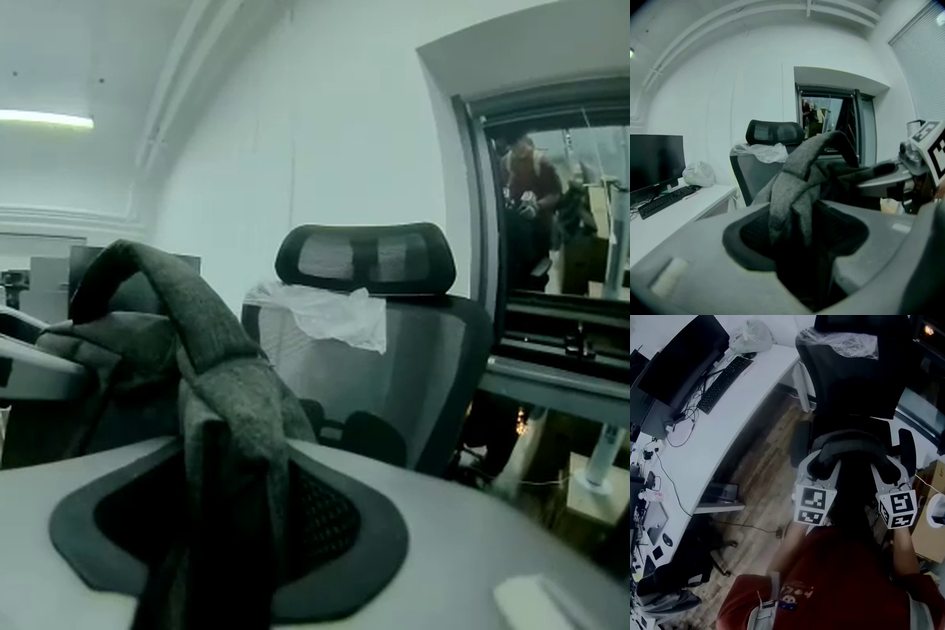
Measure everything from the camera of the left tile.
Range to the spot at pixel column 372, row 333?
0.50 metres.

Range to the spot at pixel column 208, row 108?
1.89 metres.

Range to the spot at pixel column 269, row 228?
1.15 metres.

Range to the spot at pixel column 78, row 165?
2.18 metres.

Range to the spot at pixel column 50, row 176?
1.93 metres.

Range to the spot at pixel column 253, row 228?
1.25 metres.

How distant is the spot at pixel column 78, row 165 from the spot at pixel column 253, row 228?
3.65 metres.

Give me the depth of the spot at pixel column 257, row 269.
1.21 metres.

